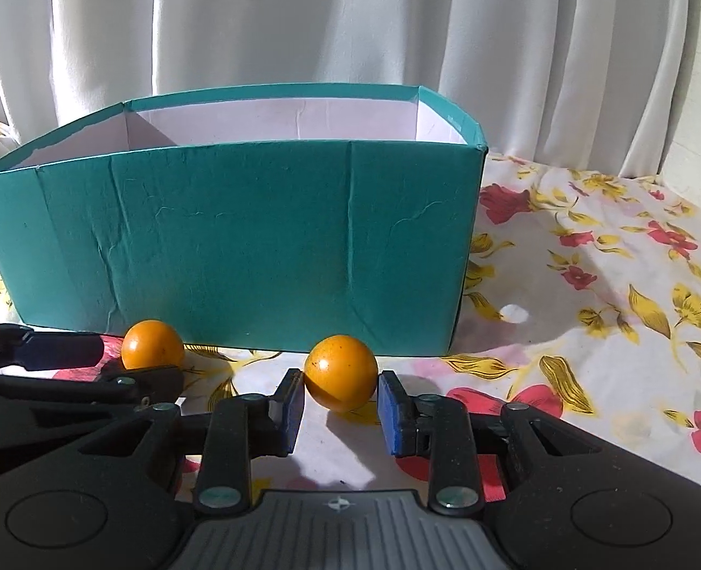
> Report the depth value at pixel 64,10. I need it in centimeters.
about 32.0 cm
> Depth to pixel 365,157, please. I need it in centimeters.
about 14.8 cm
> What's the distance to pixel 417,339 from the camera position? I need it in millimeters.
about 199 mm
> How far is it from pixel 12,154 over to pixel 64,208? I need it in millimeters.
about 111 mm
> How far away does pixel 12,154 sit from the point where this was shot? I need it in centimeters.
about 19.4 cm
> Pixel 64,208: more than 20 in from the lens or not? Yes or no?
no
